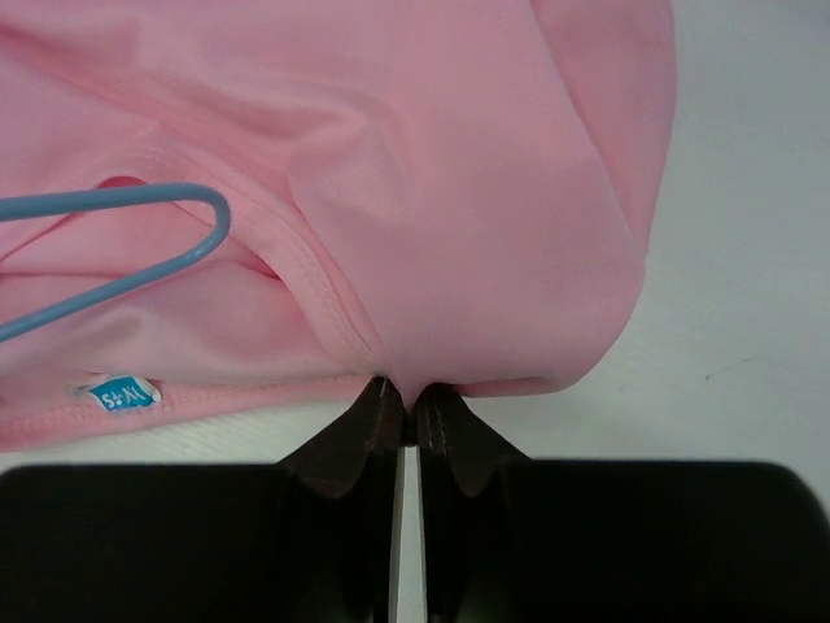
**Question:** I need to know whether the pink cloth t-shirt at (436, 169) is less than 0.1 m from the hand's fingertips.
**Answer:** yes

